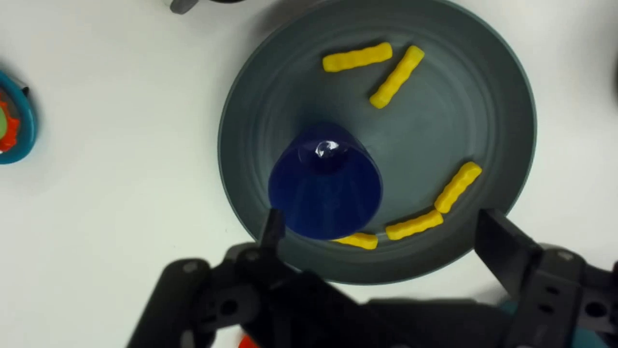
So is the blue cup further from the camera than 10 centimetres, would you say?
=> Yes.
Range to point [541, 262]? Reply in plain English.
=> Maybe 11.2 centimetres.
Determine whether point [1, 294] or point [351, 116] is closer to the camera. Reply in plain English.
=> Point [351, 116] is closer to the camera.
